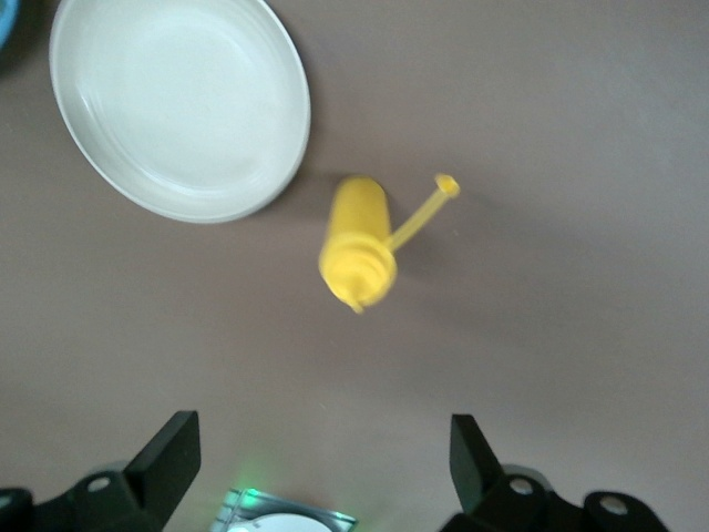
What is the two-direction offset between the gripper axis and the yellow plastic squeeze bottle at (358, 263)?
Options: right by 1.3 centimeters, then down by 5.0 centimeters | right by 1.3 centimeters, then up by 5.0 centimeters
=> right by 1.3 centimeters, then up by 5.0 centimeters
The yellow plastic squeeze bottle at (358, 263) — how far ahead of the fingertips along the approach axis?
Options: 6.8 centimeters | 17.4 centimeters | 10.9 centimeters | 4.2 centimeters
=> 10.9 centimeters
